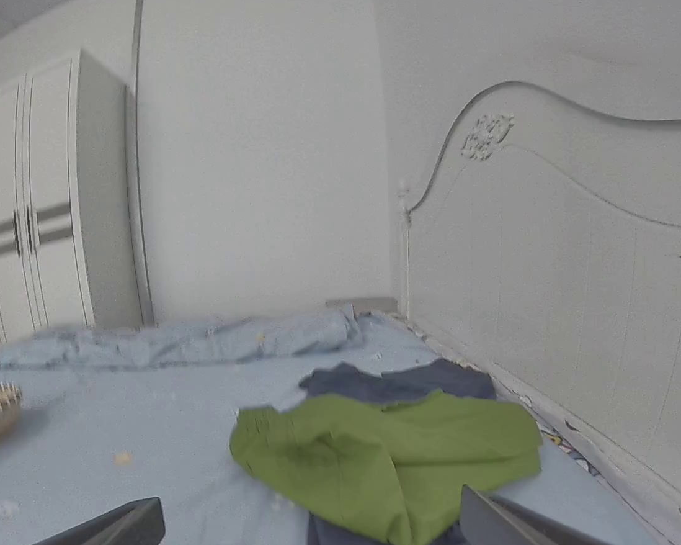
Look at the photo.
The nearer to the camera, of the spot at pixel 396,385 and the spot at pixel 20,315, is the spot at pixel 396,385.
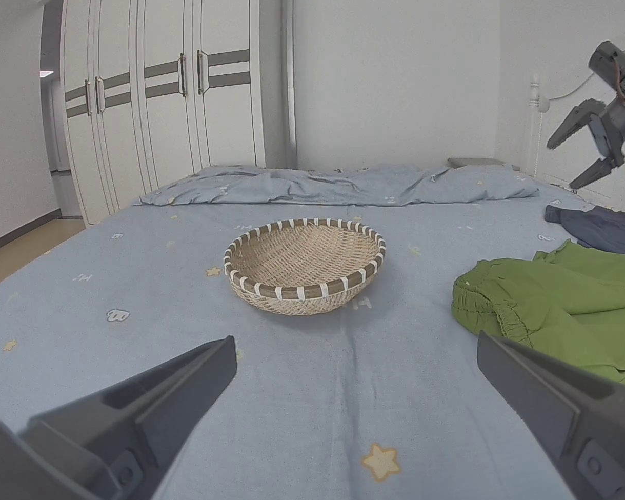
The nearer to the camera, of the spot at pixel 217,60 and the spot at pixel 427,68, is the spot at pixel 217,60.
